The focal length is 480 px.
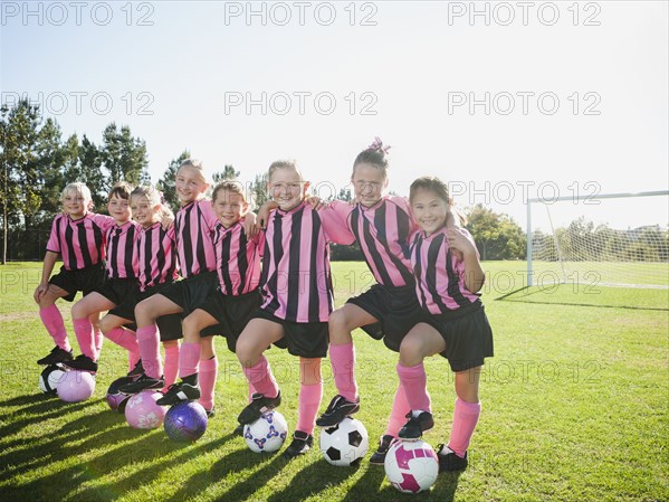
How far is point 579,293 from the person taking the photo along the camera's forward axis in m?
14.0

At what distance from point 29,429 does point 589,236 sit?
16959 millimetres

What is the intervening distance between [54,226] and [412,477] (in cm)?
470

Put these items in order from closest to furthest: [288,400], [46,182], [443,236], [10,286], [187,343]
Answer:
[443,236]
[187,343]
[288,400]
[10,286]
[46,182]

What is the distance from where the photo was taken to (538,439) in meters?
3.53

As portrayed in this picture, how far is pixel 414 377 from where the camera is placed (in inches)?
118

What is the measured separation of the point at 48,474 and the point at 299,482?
1.63 meters

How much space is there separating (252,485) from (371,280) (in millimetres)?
16349

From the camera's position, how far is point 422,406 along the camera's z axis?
10.2ft

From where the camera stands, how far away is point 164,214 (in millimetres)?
4721

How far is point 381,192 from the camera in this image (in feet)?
11.5

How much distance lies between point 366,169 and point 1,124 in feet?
109

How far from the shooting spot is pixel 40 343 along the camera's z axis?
6800mm

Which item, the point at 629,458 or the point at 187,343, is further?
the point at 187,343

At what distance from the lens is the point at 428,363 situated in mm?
5869

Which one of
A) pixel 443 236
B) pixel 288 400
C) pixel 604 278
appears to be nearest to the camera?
pixel 443 236

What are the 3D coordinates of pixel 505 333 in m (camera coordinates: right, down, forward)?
(2.83, 1.37, 7.96)

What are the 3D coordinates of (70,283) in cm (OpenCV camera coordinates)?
(-296, 36, 539)

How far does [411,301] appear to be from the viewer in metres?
3.35

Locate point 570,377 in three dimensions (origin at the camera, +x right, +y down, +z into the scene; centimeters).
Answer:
(256, 137, 521)

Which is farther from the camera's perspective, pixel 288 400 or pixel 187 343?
pixel 288 400

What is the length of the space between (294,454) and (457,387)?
3.98 feet
